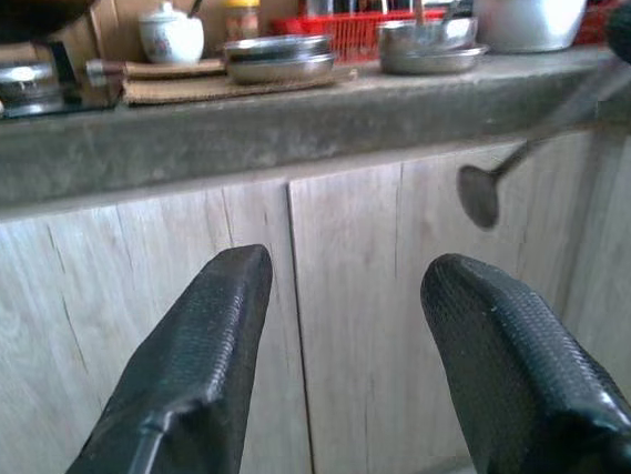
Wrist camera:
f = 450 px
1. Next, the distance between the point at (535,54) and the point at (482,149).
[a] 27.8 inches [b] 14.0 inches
[b] 14.0 inches
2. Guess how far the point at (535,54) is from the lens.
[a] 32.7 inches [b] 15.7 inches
[a] 32.7 inches
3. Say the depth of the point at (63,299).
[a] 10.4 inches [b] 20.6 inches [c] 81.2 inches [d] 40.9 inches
[b] 20.6 inches
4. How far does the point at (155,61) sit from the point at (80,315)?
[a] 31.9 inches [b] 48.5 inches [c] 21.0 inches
[c] 21.0 inches
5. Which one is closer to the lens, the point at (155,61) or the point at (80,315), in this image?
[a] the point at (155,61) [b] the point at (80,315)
[b] the point at (80,315)
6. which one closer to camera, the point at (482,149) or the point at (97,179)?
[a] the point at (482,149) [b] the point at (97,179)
[b] the point at (97,179)
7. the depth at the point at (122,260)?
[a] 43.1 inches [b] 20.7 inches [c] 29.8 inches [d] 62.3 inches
[b] 20.7 inches
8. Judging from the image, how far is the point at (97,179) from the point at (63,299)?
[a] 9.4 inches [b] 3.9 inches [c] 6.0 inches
[c] 6.0 inches
